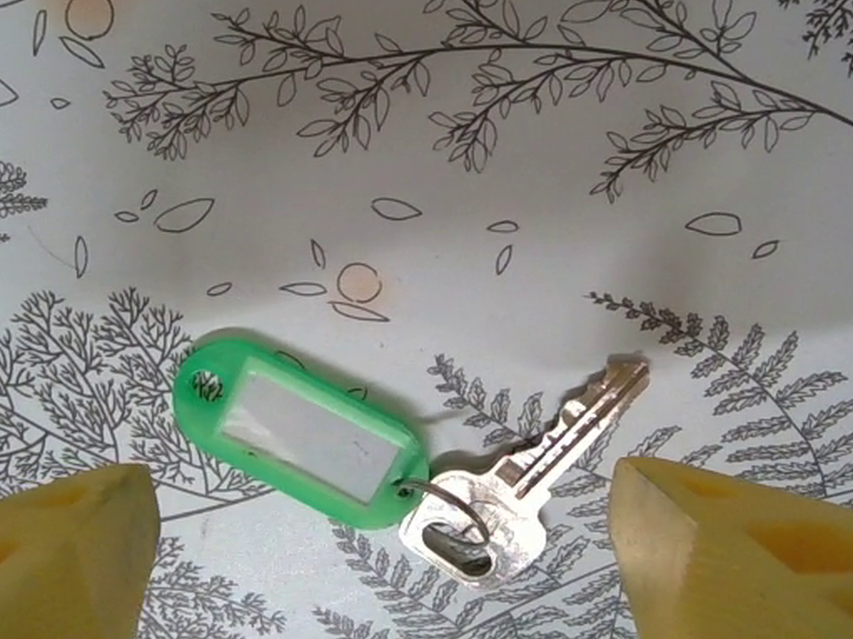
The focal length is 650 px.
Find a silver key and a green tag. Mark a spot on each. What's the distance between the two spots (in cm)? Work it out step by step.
Silver key: at (506, 494), depth: about 11.7 cm
Green tag: at (294, 431), depth: about 11.8 cm
Offset across the image: about 4.0 cm
Depth offset = 11.8 - 11.7 = 0.1 cm
Distance = sqrt(offset across the image^2 + depth offset^2) = sqrt(4.0^2 + 0.1^2) = 4.0 cm
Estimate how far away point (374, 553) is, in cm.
12.3
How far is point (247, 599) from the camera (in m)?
0.128
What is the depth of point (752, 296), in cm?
10.7
